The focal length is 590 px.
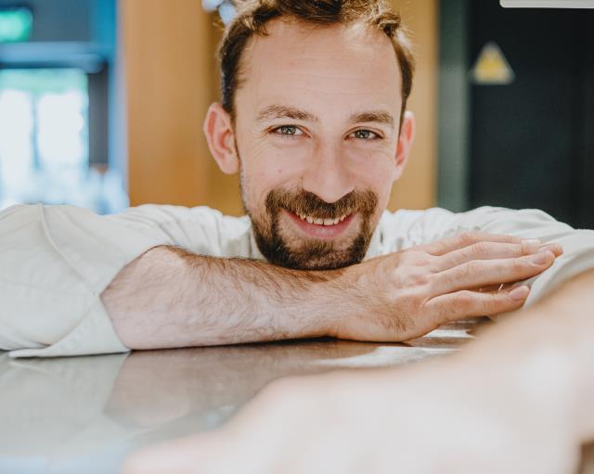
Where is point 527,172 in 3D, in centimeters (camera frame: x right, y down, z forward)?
(139, -39, 355)

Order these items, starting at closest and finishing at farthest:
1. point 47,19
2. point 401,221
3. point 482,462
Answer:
1. point 482,462
2. point 401,221
3. point 47,19

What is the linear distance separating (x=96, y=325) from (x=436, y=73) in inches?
118

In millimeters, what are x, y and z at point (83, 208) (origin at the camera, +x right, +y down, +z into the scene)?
(-322, -43, 886)

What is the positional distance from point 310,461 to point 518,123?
3.63 meters

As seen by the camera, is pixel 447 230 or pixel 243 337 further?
pixel 447 230

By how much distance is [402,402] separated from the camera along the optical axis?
0.32 m

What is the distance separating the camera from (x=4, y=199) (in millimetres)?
3682

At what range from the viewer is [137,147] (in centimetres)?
305

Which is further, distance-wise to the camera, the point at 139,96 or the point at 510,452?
the point at 139,96

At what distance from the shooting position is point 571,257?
71cm

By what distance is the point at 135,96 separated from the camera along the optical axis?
303 cm

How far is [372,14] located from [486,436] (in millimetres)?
1084

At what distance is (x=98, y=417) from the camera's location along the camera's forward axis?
0.46 metres

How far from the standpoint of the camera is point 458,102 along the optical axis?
11.0ft

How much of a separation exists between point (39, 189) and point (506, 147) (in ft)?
9.60

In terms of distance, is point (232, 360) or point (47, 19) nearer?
point (232, 360)

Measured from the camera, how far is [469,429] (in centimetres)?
29

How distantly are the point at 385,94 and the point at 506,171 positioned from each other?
8.60ft

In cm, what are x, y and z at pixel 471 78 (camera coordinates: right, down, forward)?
(103, -94, 349)

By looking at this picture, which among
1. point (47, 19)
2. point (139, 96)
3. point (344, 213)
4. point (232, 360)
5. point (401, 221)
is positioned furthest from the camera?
point (47, 19)

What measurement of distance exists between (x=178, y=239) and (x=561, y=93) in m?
3.16

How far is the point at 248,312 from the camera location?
77 cm
